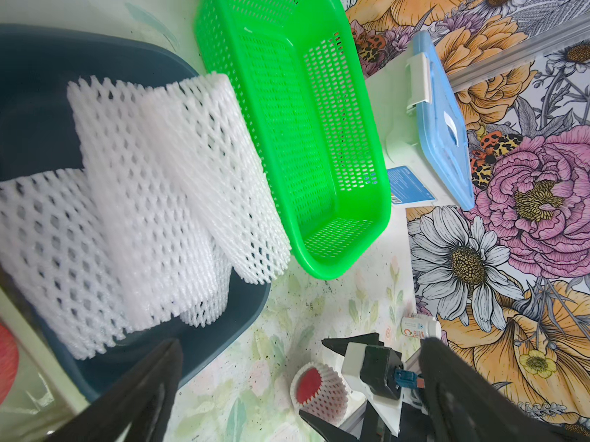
**Say how far the point at (441, 348) is from the netted apple near (320, 386). In centimetres, please. No need to be exact. Digits only.**
28

**Say how far the point at (212, 383) is from the table near (256, 363). In centimetres, please. No need to be exact. Digits only.**
6

**Say how far the point at (20, 107) is from the point at (441, 281). In centimetres, please. No need to be exact. Digits only.**
89

**Say how far the point at (588, 19) is from the point at (502, 346). In centimetres, please. No need to be exact. Digits only.**
75

**How far does the netted apple near (320, 386) lie from the point of view of this shot, in centimetres? No need to be exact. Digits only.**
32

**Compute the depth of the table near (256, 363) in camera coordinates. In centimetres, please. No need to be exact. Digits only.**
31

